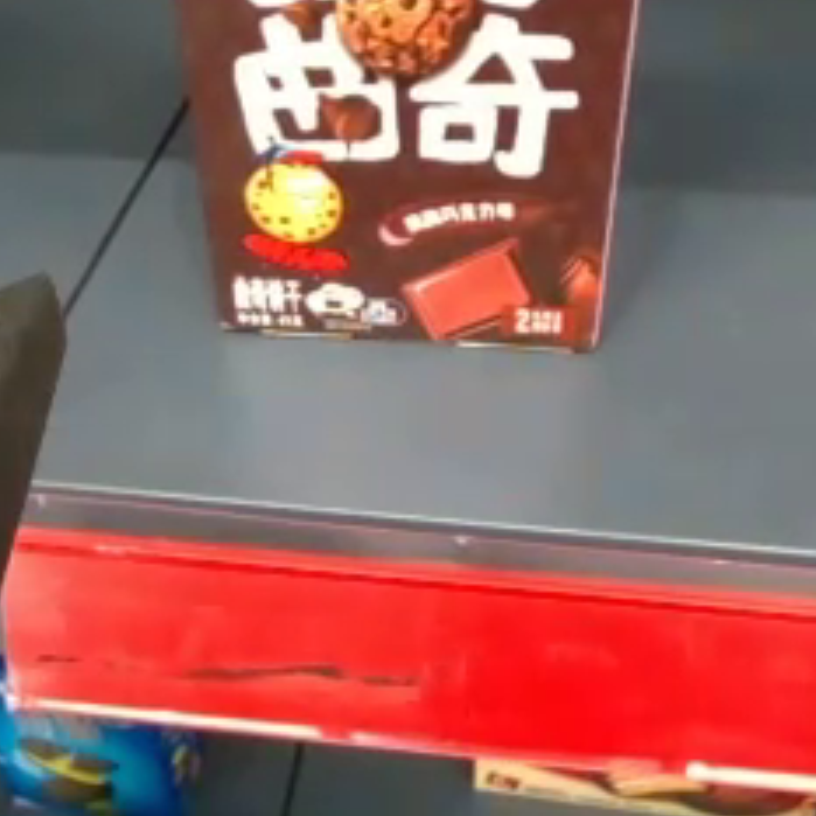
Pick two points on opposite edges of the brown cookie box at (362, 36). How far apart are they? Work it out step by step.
Physical span ≈ 9.6 cm
Edge pixels: (183, 36), (632, 36)
Span in pixels = 632 - 183 = 449 px
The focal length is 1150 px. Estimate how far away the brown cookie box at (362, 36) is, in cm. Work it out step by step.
Distance = focal length · physical span / span in pixels = 1150 · 9.6 / 449 = 24.6 cm
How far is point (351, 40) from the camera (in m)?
0.242
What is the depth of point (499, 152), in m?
0.249
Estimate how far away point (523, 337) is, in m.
0.276
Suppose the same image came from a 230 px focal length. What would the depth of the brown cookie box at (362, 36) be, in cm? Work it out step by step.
Distance = focal length · physical span / span in pixels = 230 · 9.6 / 449 = 4.9 cm
